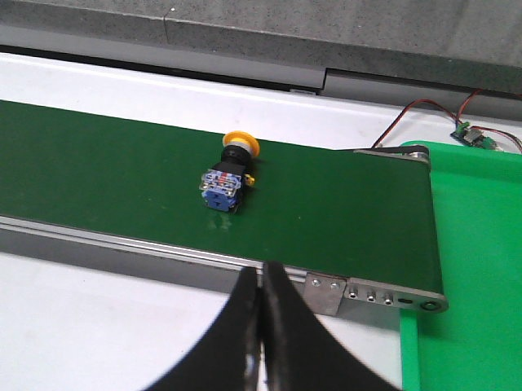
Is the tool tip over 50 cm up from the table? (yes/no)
No
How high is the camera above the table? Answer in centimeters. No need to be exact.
It's 36 cm up.
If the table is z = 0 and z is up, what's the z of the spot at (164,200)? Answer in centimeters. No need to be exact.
It's 7 cm up.
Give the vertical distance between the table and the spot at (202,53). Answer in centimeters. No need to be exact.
It's 4 cm up.
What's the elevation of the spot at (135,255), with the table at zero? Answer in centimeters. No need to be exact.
Its height is 5 cm.
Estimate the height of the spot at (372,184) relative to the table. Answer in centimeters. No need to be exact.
Its height is 7 cm.
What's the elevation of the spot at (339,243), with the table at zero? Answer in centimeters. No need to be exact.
Its height is 7 cm.
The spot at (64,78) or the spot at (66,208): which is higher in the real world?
It's the spot at (66,208).
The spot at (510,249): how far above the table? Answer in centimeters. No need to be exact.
Its height is 0 cm.
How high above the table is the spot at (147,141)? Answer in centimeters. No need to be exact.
It's 7 cm up.
